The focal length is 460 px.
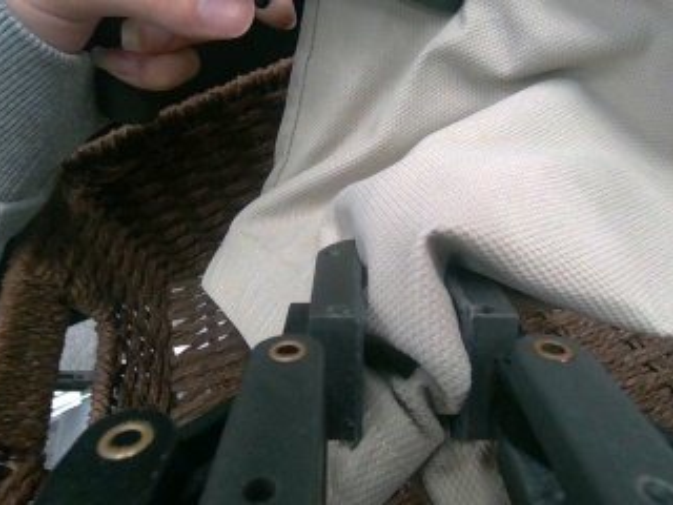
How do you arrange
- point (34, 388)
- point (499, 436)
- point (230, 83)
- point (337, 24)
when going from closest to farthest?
1. point (499, 436)
2. point (337, 24)
3. point (34, 388)
4. point (230, 83)

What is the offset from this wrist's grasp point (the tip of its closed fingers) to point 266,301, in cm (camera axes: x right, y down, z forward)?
(-3.4, 0.9, 2.9)

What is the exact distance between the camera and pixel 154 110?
19.4 centimetres

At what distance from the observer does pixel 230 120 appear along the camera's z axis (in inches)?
10.07

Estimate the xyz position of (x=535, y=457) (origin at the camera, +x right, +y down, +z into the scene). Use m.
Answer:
(0.029, 0.030, 0.065)

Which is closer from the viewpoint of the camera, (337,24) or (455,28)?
(455,28)

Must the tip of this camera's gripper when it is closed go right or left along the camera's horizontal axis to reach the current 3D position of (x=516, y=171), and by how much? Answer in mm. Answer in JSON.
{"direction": "right", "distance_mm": 21}

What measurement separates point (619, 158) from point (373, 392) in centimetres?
6.4

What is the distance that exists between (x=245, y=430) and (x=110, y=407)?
17.4 centimetres

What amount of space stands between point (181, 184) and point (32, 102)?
110 mm

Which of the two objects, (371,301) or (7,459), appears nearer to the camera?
(371,301)

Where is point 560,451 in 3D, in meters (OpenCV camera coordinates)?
(0.026, 0.023, 0.052)

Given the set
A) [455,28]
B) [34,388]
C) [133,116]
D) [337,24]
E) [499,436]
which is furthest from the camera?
[133,116]

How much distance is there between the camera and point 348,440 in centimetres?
7.7

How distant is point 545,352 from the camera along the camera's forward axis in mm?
69

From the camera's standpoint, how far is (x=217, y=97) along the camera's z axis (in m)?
0.25

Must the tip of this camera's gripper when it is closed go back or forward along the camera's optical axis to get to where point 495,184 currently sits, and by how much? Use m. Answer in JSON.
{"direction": "back", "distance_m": 0.029}

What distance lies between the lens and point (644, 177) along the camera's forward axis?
8.1 centimetres

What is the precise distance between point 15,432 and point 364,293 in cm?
13.7

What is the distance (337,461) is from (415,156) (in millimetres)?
62

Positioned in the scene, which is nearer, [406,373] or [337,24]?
[406,373]

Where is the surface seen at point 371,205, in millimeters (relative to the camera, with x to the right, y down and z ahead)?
(7, -10, 96)

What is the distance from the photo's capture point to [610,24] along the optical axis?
8.8cm

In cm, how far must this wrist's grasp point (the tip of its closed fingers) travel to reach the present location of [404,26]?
7.0

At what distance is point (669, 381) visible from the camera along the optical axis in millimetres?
189

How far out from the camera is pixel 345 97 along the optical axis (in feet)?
0.46
